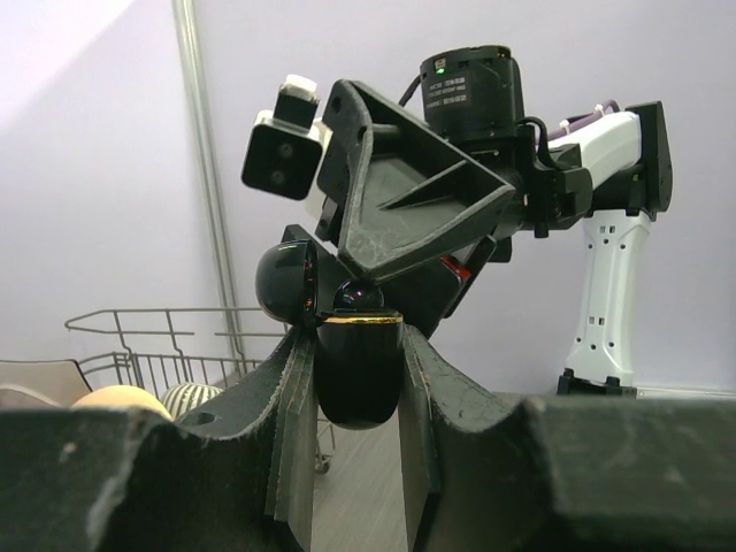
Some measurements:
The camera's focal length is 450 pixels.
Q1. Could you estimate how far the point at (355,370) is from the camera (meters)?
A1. Approximately 0.116 meters.

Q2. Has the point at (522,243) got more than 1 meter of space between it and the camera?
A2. No.

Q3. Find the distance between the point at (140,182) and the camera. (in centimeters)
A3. Approximately 85.1 centimeters.

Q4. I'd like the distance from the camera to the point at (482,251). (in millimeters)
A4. Approximately 210 millimeters.

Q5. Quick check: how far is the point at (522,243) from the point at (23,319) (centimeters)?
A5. Approximately 80.5 centimeters.

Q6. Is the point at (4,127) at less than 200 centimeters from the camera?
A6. Yes.

